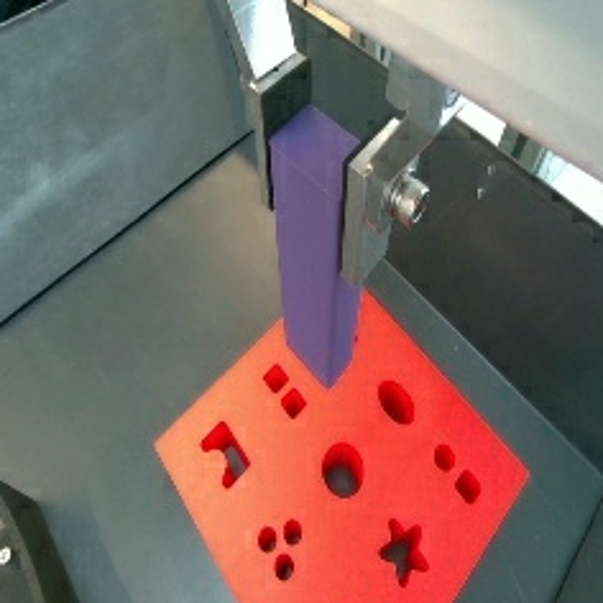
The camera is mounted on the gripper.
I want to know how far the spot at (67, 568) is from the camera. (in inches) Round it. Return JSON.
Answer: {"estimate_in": 14}
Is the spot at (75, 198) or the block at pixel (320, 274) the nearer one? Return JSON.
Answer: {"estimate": "block at pixel (320, 274)"}
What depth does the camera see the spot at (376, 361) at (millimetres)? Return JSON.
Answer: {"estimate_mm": 377}
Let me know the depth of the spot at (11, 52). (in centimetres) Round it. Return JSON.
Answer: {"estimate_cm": 45}
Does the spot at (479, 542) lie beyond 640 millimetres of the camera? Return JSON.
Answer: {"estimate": false}
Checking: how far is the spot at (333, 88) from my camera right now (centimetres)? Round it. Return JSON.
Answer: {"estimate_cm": 48}
